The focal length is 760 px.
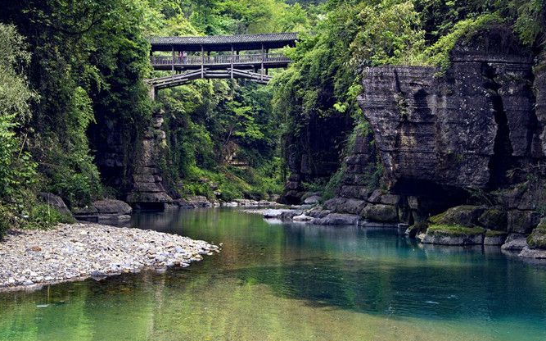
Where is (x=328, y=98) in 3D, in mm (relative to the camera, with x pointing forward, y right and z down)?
(37293, 2756, -3545)

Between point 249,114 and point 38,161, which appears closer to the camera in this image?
point 38,161

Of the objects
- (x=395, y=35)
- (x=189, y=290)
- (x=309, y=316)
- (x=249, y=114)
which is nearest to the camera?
(x=309, y=316)

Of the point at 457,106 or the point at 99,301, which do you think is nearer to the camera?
the point at 99,301

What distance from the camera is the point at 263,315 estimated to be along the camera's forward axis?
491 inches

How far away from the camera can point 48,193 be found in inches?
960

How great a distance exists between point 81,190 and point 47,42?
6.02 metres

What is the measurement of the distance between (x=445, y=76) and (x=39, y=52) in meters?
12.6

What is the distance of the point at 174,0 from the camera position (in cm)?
6234

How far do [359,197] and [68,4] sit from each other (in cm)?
1454

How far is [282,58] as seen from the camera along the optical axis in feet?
159

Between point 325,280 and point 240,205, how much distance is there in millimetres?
36343

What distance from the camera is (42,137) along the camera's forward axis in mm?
24327

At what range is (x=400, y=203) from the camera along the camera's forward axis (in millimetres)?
28687

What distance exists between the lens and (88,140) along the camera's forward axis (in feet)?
120

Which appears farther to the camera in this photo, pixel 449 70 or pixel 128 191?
pixel 128 191

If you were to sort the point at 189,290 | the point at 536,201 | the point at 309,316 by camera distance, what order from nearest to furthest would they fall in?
1. the point at 309,316
2. the point at 189,290
3. the point at 536,201

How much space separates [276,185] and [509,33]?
128ft

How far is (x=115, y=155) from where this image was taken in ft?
127

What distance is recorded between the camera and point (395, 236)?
25.8 meters

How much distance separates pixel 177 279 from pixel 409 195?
38.7ft

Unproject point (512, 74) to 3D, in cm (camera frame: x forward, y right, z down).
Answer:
(2213, 706, -284)

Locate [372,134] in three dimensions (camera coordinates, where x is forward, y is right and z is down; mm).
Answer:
(31899, 4197, -1509)
